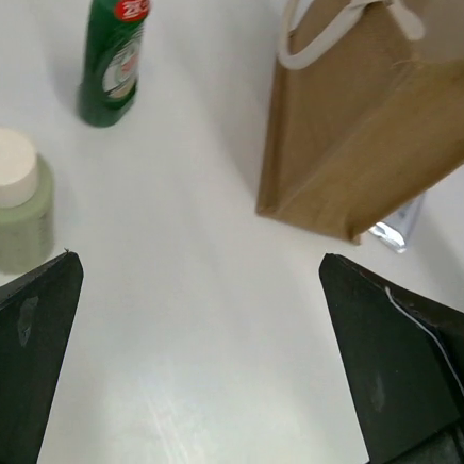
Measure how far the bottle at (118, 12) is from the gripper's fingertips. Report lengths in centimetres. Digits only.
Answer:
29.8
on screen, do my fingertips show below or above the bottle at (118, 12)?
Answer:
Below
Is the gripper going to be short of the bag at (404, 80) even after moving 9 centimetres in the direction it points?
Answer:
Yep
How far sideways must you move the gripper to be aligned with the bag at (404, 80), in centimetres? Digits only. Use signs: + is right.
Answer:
14.7
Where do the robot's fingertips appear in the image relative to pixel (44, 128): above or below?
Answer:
Below
